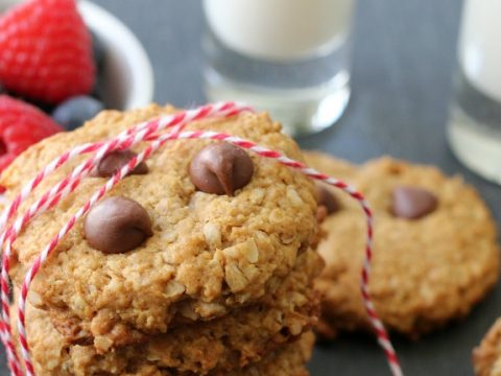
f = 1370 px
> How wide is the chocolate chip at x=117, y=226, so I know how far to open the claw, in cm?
1.6 centimetres
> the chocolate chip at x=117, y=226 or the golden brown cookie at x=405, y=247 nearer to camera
the chocolate chip
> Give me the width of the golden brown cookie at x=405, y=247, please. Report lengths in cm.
5.6 centimetres
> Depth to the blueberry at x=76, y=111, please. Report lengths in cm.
40.3 centimetres
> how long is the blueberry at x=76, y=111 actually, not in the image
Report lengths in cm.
1.4 centimetres
